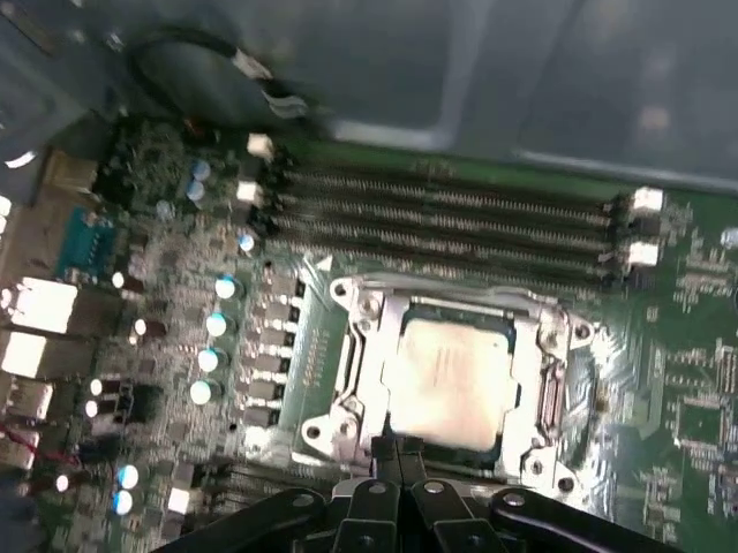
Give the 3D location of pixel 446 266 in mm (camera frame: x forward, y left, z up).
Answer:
(182, -32, 6)

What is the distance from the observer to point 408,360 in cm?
17.1

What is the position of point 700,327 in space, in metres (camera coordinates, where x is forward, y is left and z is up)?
(0.171, -0.127, -0.018)

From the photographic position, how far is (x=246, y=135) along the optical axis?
200mm

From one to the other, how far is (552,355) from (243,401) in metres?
0.119

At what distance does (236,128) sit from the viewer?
200mm

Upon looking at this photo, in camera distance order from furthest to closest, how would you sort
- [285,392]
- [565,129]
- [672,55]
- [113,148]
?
[113,148] → [285,392] → [565,129] → [672,55]

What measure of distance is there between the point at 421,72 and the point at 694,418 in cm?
15.8

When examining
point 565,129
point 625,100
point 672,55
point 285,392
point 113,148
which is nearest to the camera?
point 672,55

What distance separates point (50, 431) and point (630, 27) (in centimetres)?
22.9

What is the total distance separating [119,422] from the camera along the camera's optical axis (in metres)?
0.173

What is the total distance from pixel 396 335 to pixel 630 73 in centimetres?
11.0

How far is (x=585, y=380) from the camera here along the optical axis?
171mm

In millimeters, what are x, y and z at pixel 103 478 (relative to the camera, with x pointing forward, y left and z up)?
(178, 104, -78)

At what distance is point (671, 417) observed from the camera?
16.7 centimetres

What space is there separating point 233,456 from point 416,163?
138mm

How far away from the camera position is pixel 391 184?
0.189 meters

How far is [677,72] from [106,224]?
21.1 centimetres

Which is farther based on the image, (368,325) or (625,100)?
(368,325)

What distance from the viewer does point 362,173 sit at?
0.627 feet

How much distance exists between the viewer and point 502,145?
0.580 ft

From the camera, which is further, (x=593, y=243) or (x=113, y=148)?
(x=113, y=148)

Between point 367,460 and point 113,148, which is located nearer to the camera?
point 367,460
